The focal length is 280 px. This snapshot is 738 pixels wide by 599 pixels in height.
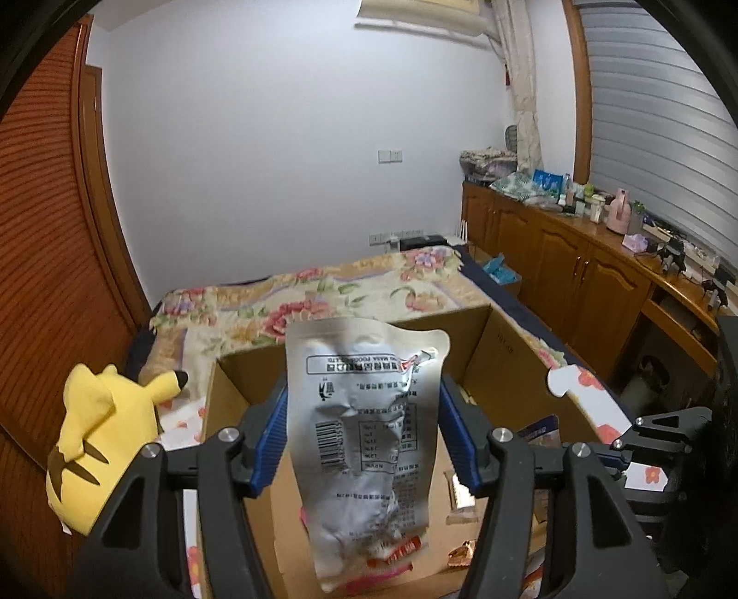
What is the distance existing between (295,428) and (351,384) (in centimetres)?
2.9

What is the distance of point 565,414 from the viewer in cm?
19.1

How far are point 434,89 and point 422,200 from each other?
33.70 inches

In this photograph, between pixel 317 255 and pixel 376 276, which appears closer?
pixel 376 276

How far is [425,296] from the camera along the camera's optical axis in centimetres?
106.1

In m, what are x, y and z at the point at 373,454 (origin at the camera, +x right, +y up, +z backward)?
(0.003, -0.057, -0.098)

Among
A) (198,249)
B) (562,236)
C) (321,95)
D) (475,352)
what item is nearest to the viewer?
(475,352)

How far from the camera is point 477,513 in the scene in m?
0.202

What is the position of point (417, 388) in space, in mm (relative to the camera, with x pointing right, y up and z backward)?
(20, -32, -105)

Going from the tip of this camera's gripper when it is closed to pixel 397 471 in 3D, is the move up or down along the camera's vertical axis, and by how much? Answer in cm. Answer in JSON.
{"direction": "down", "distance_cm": 3.2}

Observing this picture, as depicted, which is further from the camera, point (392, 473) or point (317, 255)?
point (317, 255)

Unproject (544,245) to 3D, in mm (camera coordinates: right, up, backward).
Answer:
(977, 328, -1315)

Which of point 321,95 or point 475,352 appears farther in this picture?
point 321,95

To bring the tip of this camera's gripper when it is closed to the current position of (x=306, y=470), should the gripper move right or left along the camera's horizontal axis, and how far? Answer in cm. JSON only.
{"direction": "left", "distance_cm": 2.4}

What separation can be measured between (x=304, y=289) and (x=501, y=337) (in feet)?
3.104

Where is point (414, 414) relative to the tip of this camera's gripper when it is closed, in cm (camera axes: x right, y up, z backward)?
(1.9, -0.8, 2.6)

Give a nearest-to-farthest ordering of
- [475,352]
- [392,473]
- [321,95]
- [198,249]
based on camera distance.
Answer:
[392,473] < [475,352] < [321,95] < [198,249]

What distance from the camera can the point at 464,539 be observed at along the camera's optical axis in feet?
0.628

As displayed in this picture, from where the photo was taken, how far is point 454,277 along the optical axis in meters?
1.172

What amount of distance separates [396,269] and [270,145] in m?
1.132

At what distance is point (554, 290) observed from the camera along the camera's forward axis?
4.279 feet

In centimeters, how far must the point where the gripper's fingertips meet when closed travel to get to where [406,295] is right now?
96.3

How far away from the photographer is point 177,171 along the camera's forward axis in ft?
4.482

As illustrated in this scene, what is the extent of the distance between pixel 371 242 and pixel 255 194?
0.888 m

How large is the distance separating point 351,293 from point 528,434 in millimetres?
971

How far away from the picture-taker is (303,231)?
186.2cm

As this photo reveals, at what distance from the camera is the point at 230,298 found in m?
1.088
